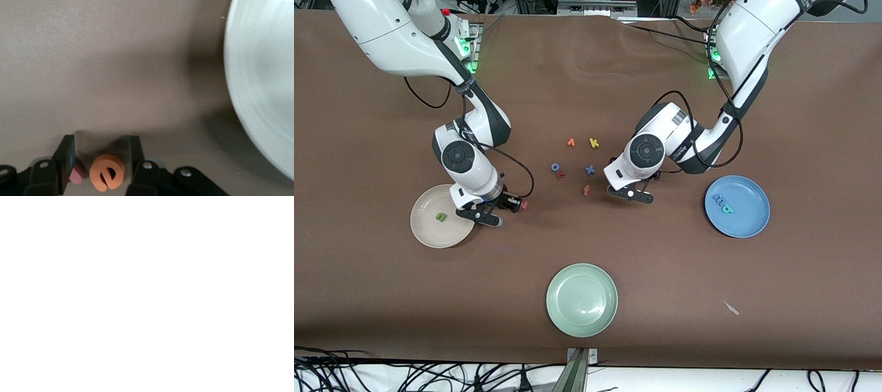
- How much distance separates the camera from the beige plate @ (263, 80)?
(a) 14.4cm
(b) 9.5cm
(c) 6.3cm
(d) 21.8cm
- a
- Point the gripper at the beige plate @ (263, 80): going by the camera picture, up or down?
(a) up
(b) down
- a
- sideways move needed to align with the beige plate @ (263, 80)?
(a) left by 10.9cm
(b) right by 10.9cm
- b
